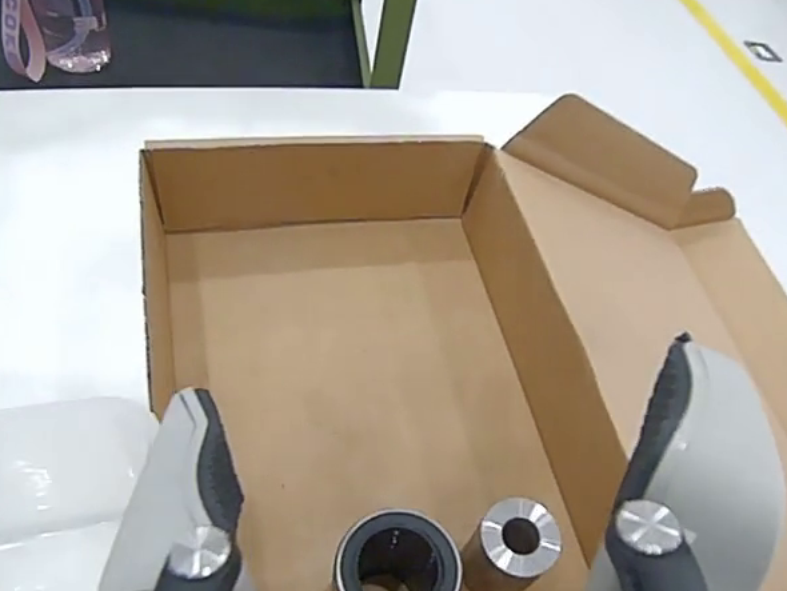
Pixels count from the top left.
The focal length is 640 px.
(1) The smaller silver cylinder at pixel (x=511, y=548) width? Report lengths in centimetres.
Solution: 3.6
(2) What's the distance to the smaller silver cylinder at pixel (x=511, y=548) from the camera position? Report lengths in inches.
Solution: 12.2
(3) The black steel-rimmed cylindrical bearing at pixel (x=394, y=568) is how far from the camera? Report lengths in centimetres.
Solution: 29.2
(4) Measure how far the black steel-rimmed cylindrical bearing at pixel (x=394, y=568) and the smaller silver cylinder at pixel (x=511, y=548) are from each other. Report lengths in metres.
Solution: 0.058
